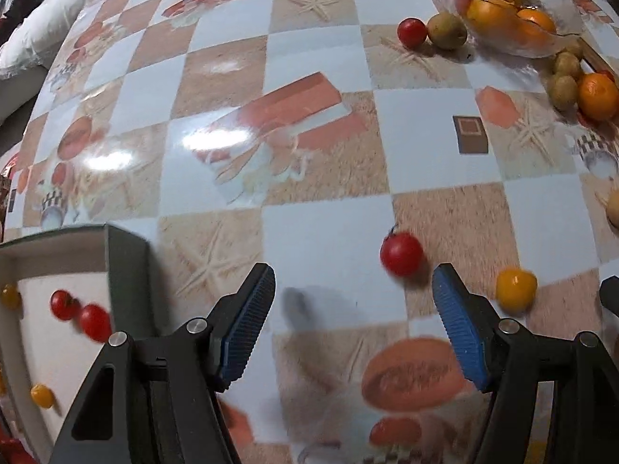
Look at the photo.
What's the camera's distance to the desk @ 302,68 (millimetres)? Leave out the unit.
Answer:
172
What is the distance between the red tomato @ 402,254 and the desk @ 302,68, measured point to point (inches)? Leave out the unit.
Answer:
5.0
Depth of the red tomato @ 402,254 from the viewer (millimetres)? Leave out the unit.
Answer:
124
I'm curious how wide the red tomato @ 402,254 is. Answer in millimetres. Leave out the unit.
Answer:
19
